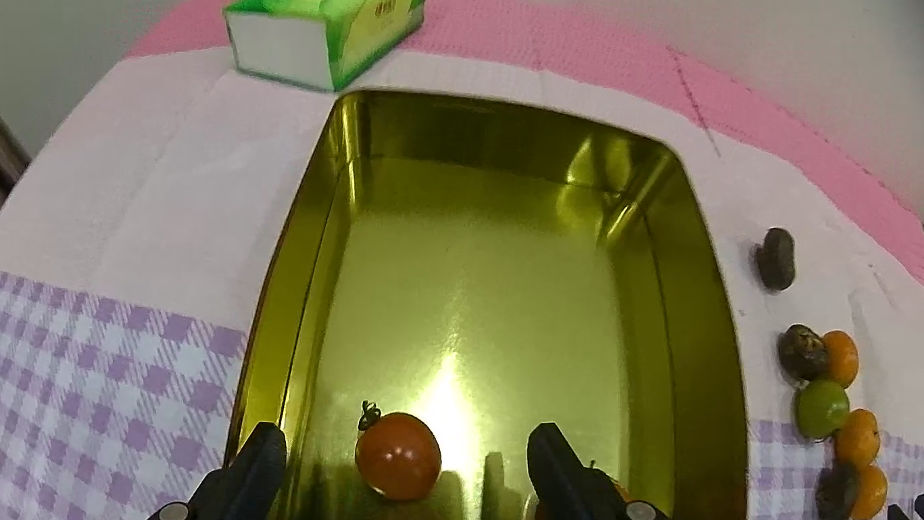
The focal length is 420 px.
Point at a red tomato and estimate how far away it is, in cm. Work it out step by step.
Pixel: (397, 456)
Opposite edges: (363, 431), (435, 482)
Size in pixels = sqrt((435 - 363)^2 + (482 - 431)^2) = 88 px
True size: about 2.9 cm
Distance from the camera = focal length * true size / size in pixels = 420 * 2.9 / 88 = 13.8 cm
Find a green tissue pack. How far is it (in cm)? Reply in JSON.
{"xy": [328, 19], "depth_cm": 19.5}
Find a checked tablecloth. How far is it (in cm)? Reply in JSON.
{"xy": [92, 347], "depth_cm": 16.7}
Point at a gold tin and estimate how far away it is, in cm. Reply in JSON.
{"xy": [707, 347], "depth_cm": 14.2}
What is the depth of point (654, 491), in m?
0.147
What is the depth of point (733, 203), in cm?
22.0
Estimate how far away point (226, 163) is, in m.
0.216
